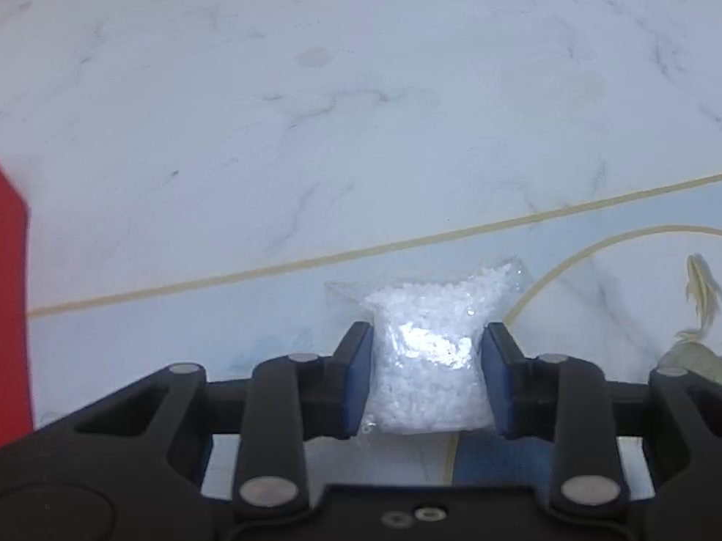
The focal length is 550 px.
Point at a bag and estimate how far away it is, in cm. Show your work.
Pixel: (426, 352)
Endpoints: (439, 280), (449, 432)
Span in pixels = √((449 − 439)² + (432 − 280)²) = 152 px
Real span ≈ 4.7 cm
Distance from the camera = focal length × real span ÷ span in pixels = 550 × 4.7 ÷ 152 = 17.0 cm
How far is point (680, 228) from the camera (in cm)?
25.5
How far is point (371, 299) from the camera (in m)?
0.17
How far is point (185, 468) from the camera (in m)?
0.07
